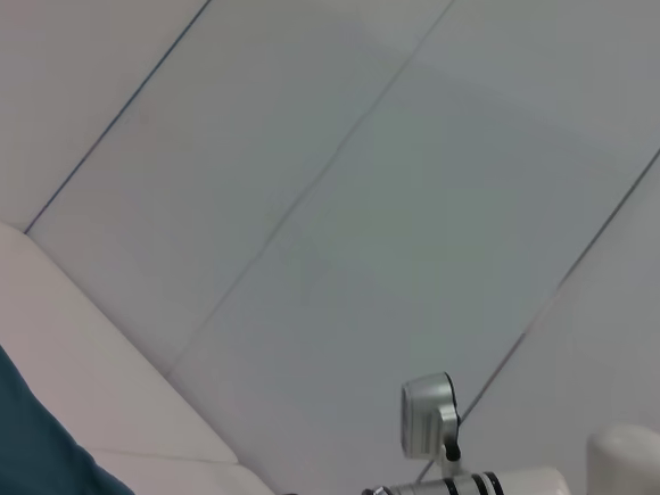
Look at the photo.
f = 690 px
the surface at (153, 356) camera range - 102.4cm
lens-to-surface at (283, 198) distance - 103.1cm
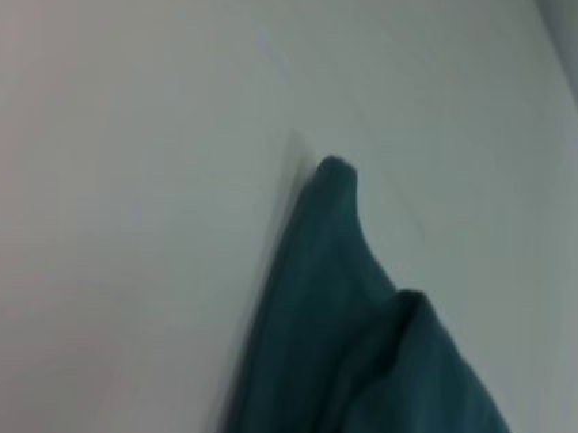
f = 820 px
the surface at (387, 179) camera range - 35.6cm
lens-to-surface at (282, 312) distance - 23.9cm
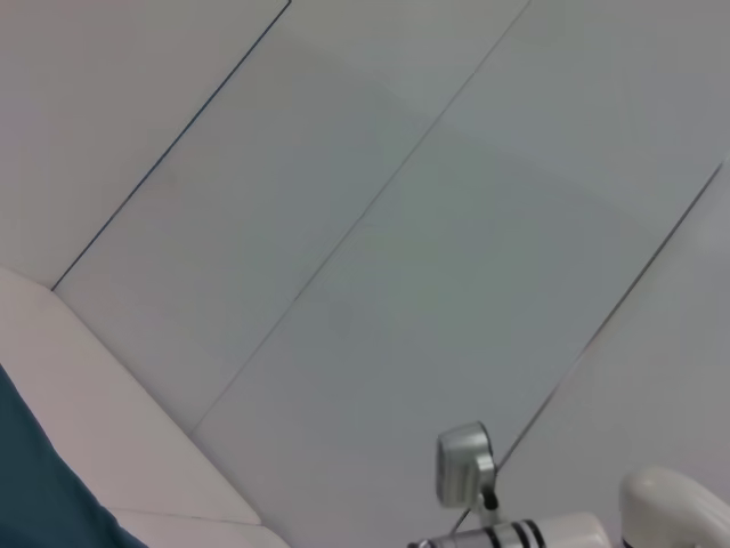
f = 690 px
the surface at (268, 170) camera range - 111.4cm
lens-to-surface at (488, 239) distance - 95.3cm
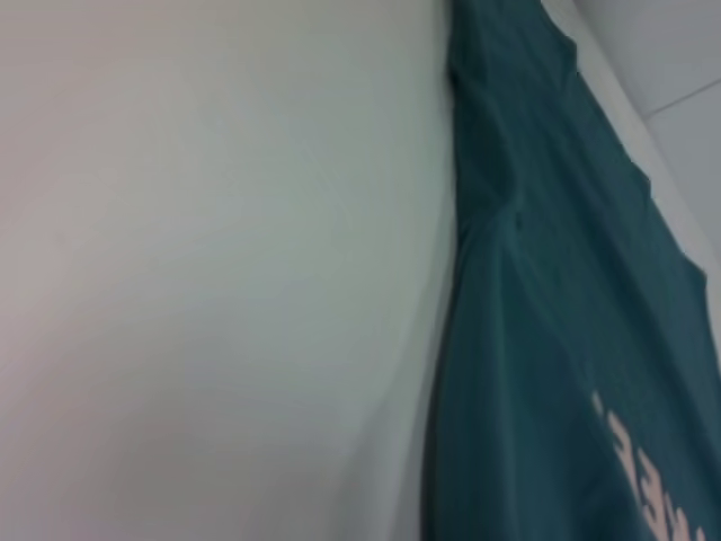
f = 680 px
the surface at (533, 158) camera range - 45.7cm
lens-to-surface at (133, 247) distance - 16.1cm
